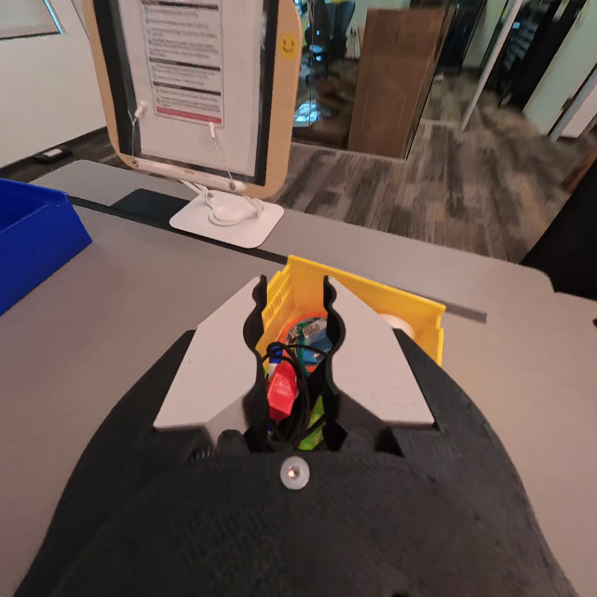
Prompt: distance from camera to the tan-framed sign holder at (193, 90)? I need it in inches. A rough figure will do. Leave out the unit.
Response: 14

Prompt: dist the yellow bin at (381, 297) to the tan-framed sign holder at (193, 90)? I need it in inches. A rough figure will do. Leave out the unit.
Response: 16

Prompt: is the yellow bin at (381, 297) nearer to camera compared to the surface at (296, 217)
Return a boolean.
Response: true

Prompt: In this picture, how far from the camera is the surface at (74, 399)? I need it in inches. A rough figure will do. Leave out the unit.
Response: 13

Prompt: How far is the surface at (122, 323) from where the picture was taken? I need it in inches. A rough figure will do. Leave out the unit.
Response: 16

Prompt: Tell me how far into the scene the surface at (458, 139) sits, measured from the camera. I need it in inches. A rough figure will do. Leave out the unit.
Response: 110

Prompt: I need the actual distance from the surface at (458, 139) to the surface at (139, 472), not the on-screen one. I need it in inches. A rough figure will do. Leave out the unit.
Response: 147

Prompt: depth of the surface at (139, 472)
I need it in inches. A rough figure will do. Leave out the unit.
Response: 2

